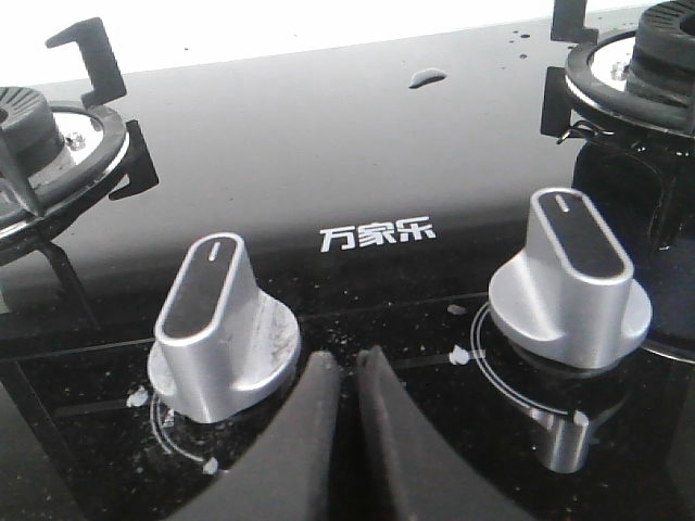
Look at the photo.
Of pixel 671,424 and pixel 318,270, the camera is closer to pixel 671,424.
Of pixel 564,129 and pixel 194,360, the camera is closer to pixel 194,360.
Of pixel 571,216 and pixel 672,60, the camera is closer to pixel 571,216.
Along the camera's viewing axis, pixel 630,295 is 144 millimetres out.
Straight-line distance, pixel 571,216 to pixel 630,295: 26 millimetres.
